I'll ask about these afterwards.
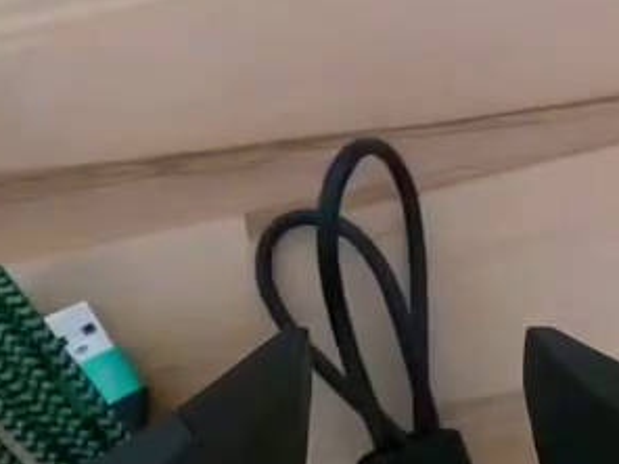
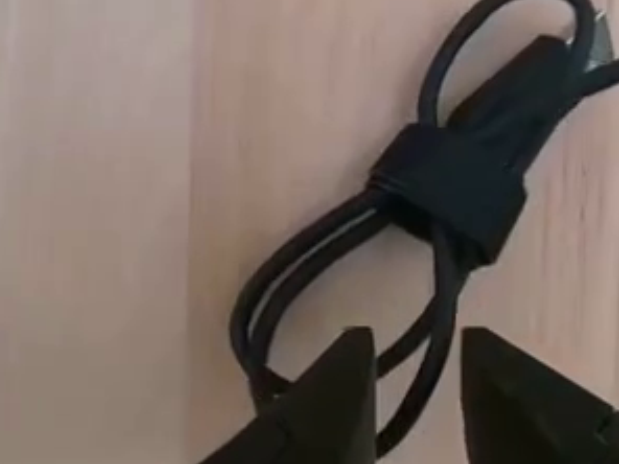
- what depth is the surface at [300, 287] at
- about 126 mm
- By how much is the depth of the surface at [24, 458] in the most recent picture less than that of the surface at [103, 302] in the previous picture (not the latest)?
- 30 mm
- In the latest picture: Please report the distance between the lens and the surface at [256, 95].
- about 126 mm
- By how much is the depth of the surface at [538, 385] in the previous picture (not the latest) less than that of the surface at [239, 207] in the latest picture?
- 30 mm
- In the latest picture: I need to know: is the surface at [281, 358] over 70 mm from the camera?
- yes
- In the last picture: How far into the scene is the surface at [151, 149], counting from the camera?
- about 122 mm
